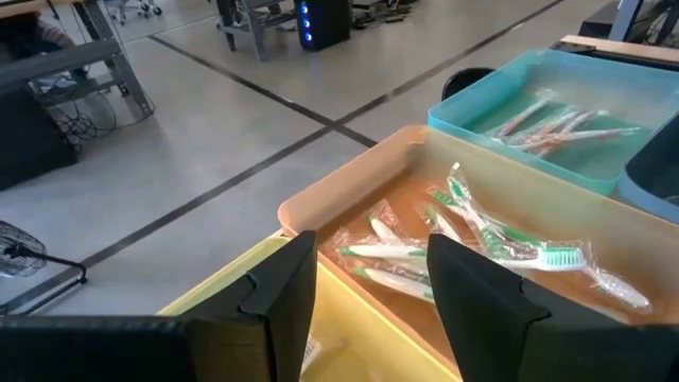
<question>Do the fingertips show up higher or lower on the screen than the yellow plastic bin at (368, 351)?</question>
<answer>The fingertips are higher in the picture.</answer>
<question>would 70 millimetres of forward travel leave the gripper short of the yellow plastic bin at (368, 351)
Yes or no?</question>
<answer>Yes.</answer>
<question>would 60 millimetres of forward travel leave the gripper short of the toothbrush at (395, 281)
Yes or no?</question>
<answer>Yes.</answer>
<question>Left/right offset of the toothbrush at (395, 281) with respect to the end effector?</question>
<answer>The lateral move that lines the hand up with the toothbrush at (395, 281) is 0.031 metres to the right.</answer>
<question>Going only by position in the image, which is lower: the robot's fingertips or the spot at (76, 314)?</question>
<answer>The spot at (76, 314) is lower in the image.</answer>
